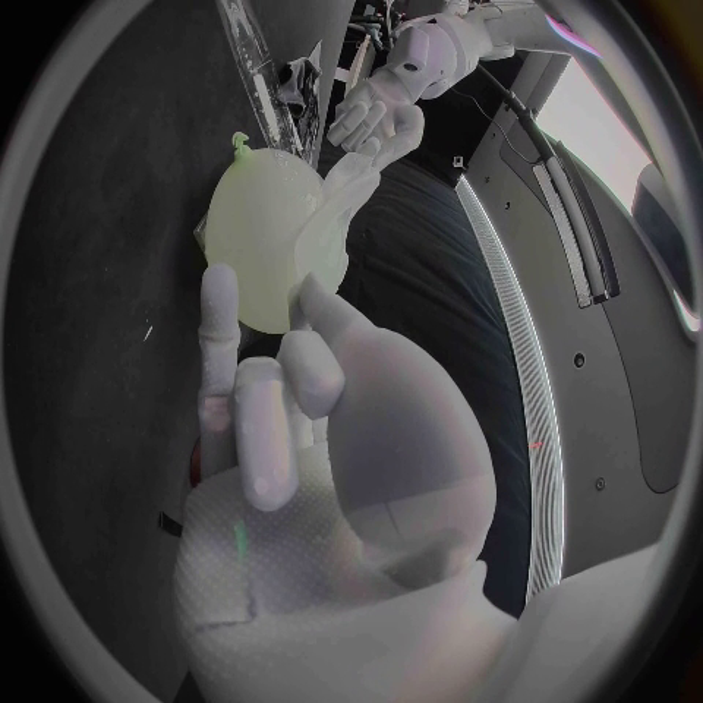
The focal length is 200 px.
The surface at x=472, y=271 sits 136.9 centimeters from the camera.
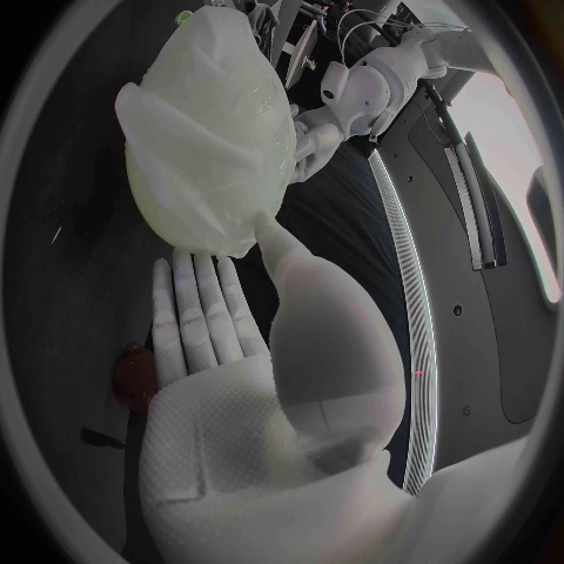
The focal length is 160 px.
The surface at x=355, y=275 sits 99.1 centimeters from the camera.
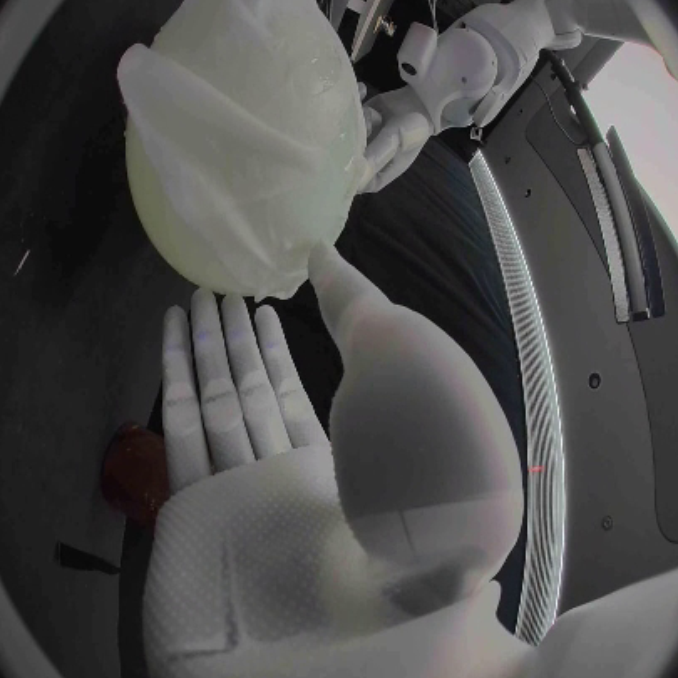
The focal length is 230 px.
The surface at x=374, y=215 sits 99.3 centimeters from the camera.
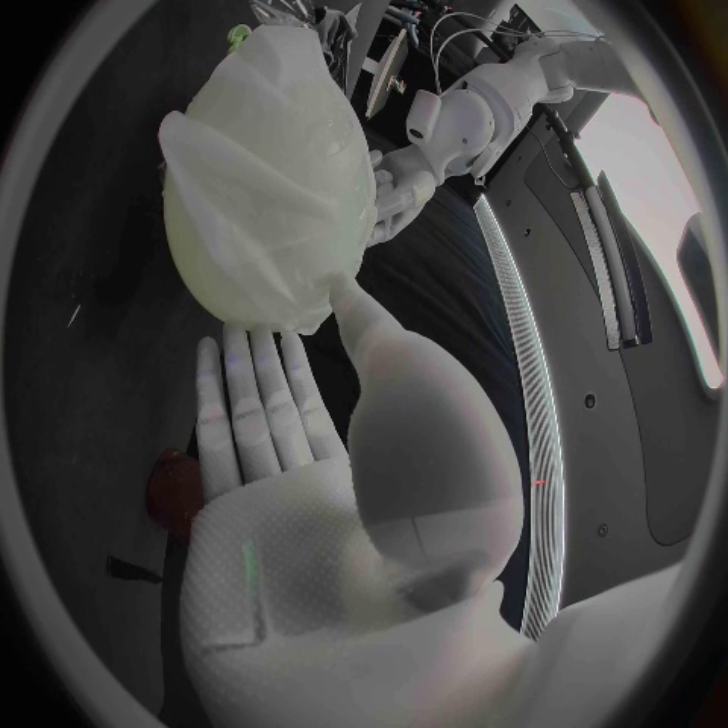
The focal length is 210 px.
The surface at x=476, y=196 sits 202.6 centimeters from the camera.
